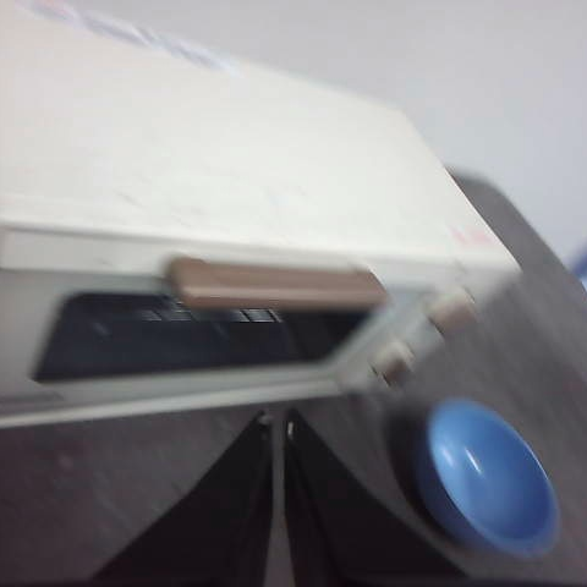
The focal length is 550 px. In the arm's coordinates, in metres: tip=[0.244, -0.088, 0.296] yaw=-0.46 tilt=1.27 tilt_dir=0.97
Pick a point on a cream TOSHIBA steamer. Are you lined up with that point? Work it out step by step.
Cream TOSHIBA steamer: at (180, 226)
Where the gripper would land if lowered straight down: below the picture
Gap right in the picture ≈ -0.026 m
Gap up in the picture ≈ 0.149 m
Picture right, in the arm's axes = (cos(yaw), sin(yaw)) = (cos(-0.46), sin(-0.46)) = (0.896, -0.444)
Picture up, in the arm's axes = (-sin(yaw), cos(yaw)) = (0.444, 0.896)
Move = gap right * picture right + gap up * picture up = -0.026 * (0.896, -0.444) + 0.149 * (0.444, 0.896) = (0.043, 0.145) m
Goal = tip + move = (0.244, -0.088) + (0.043, 0.145) = (0.287, 0.057) m
Length of the move = sqrt(0.043^2 + 0.145^2) = 0.151 m
Lined up (within 0.02 m)? 0.151 >= 0.02, so no
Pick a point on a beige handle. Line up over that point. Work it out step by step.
Beige handle: at (204, 284)
Where the gripper would land if lowered straight down: below the picture
Gap right in the picture ≈ -0.006 m
Gap up in the picture ≈ 0.132 m
Picture right, in the arm's axes = (cos(yaw), sin(yaw)) = (cos(-0.46), sin(-0.46)) = (0.896, -0.444)
Picture up, in the arm's axes = (-sin(yaw), cos(yaw)) = (0.444, 0.896)
Move = gap right * picture right + gap up * picture up = -0.006 * (0.896, -0.444) + 0.132 * (0.444, 0.896) = (0.053, 0.121) m
Goal = tip + move = (0.244, -0.088) + (0.053, 0.121) = (0.297, 0.033) m
Length of the move = sqrt(0.053^2 + 0.121^2) = 0.132 m
Lined up before the move (within 0.02 m)? 0.132 >= 0.02, so no
